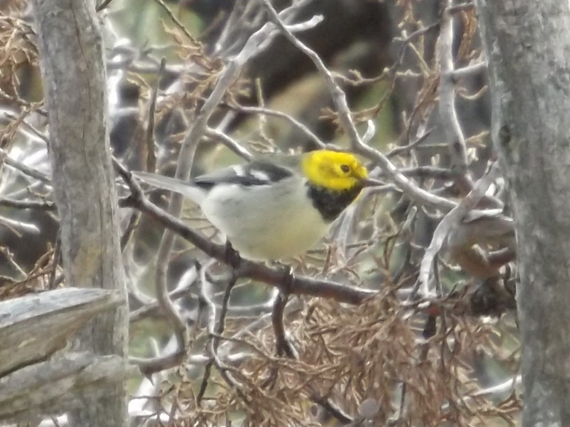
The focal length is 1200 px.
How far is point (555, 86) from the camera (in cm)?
41.0
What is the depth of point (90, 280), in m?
0.453
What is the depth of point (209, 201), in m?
0.629
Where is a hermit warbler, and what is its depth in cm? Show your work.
Position in the image: (274, 199)
Endpoints: (134, 175), (377, 184)
Size in the image = sqrt((377 - 134)**2 + (184 - 175)**2) = 243 px
Physical size ~ 12.4 cm
Distance = focal length * physical size / size in the image = 1200 * 12.4 / 243 = 61.2 cm
